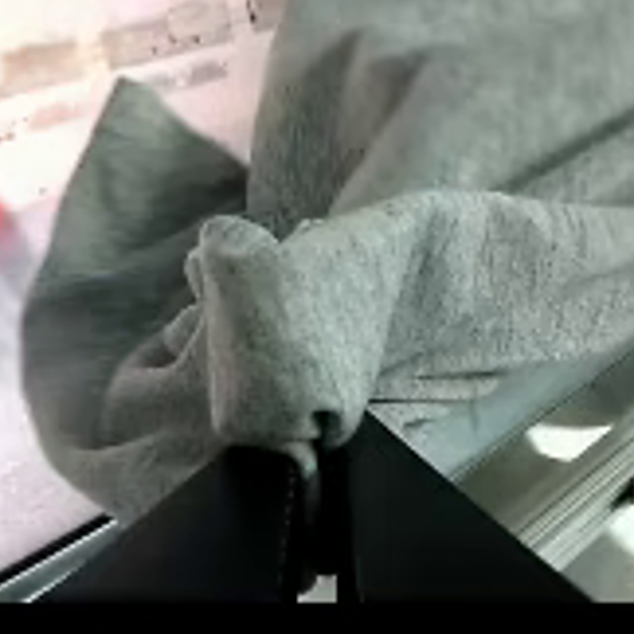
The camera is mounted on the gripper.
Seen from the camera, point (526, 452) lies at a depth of 19.0 in.
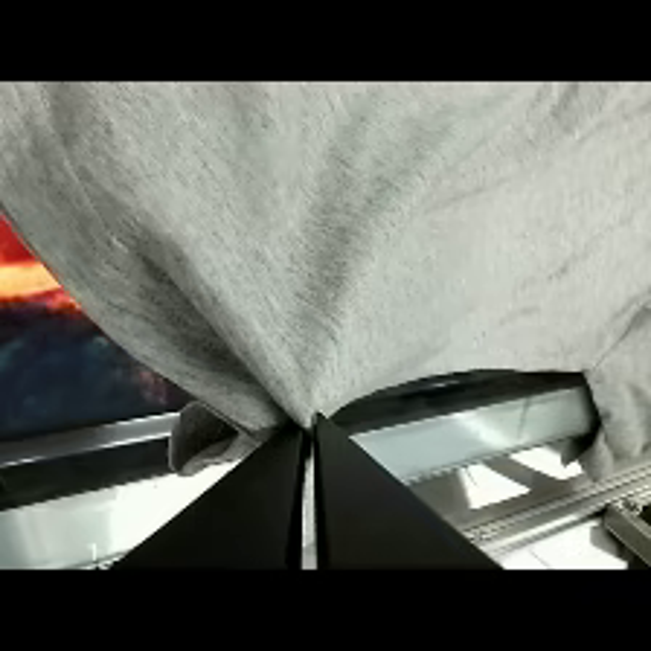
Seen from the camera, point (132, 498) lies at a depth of 12.9 in.
